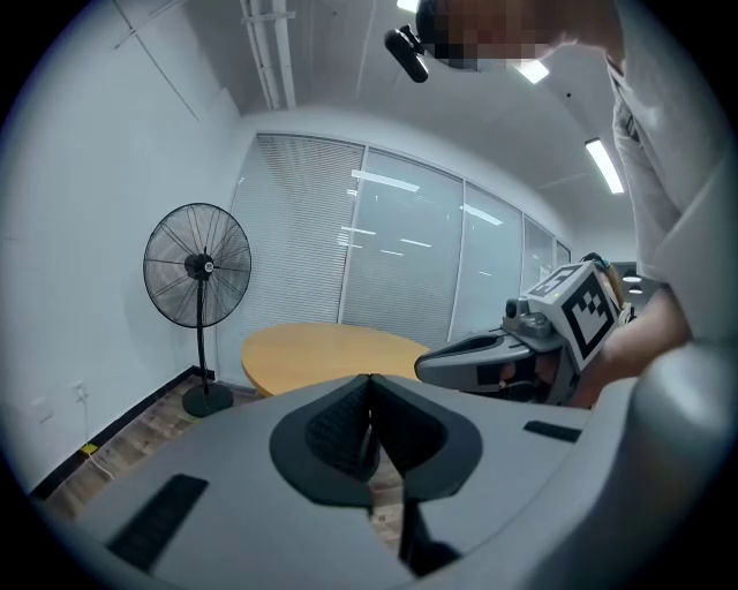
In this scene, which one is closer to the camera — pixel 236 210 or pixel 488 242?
pixel 236 210

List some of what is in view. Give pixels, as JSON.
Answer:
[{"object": "standing fan", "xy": [197, 265]}]

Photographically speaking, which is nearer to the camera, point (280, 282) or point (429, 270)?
point (280, 282)

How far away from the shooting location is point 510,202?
5.800ft

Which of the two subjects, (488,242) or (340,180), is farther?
(488,242)

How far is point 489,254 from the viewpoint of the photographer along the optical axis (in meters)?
1.742

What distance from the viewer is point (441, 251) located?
1.612 meters

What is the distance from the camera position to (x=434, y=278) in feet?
5.297

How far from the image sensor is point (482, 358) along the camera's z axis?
0.106 meters

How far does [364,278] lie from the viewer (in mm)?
1485

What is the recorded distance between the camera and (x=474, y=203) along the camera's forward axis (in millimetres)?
1661

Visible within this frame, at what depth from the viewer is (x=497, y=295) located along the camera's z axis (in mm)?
1809

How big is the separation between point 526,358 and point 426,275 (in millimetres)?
1580

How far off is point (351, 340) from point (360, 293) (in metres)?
0.543

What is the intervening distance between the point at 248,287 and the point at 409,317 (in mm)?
1450

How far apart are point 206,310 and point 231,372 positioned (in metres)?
0.739

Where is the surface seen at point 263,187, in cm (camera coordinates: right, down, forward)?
(-92.1, -93.2, 125.4)

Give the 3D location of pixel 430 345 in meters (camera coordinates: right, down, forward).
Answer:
(0.616, 0.516, 1.662)
